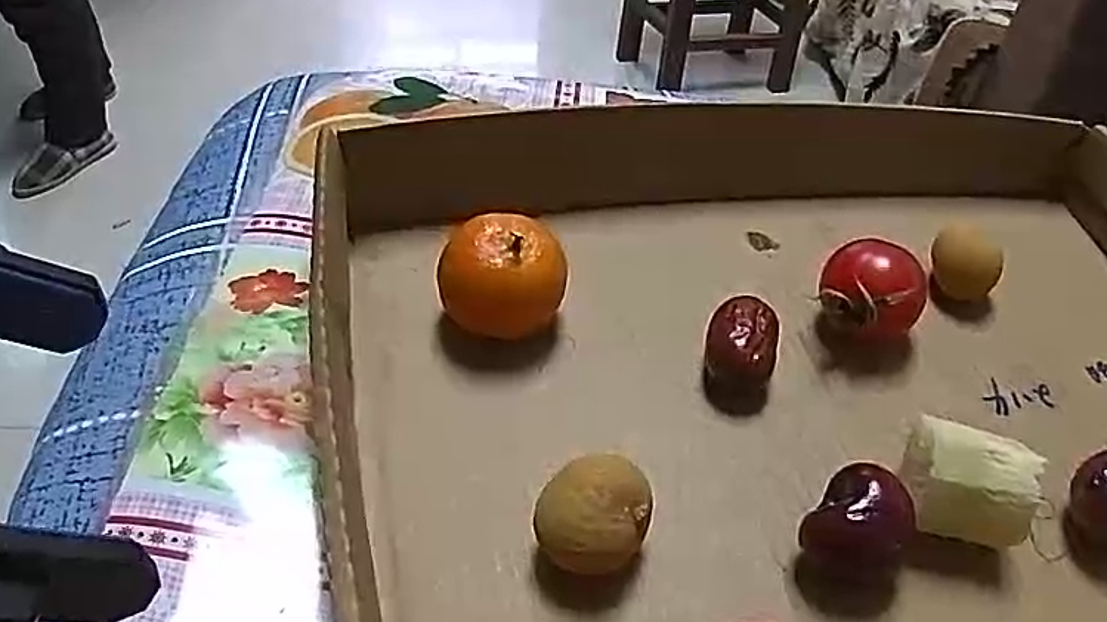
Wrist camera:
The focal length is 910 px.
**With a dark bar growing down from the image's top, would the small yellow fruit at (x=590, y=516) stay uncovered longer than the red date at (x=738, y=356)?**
yes

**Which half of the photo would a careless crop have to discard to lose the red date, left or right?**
right

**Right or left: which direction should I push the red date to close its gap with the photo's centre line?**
left

